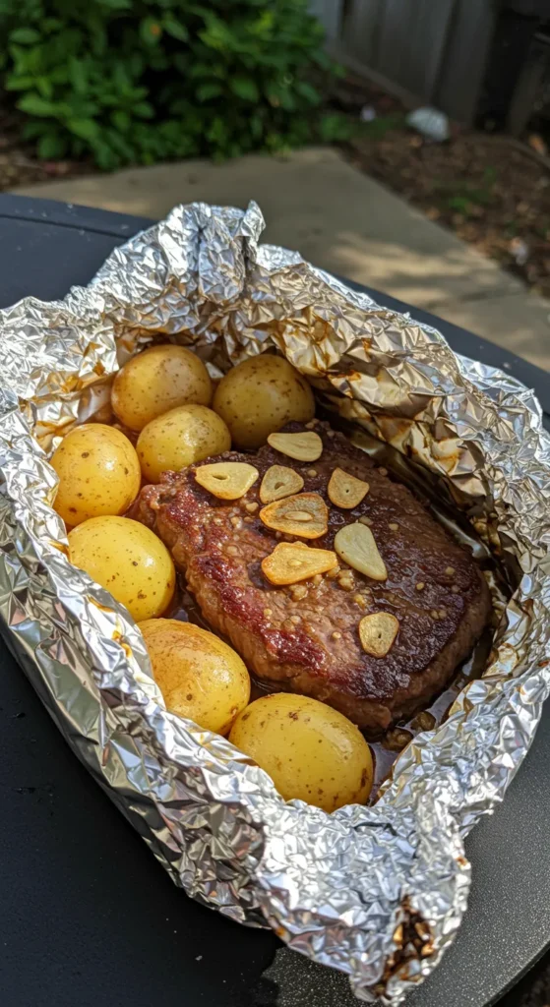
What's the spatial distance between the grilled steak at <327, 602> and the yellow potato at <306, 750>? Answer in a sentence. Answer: The distance from the grilled steak at <327, 602> to the yellow potato at <306, 750> is 7.5 cm.
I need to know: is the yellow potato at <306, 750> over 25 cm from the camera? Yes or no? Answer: yes
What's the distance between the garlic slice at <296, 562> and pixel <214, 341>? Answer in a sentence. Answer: Measured point to point, the garlic slice at <296, 562> and pixel <214, 341> are 13.7 cm apart.
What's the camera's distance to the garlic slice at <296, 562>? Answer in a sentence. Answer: The camera is separated from the garlic slice at <296, 562> by 47.0 cm.
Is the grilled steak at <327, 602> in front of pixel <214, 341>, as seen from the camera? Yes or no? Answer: yes
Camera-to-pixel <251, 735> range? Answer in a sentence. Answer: Relative to the camera, pixel <251, 735> sits at a depth of 41.6 cm.
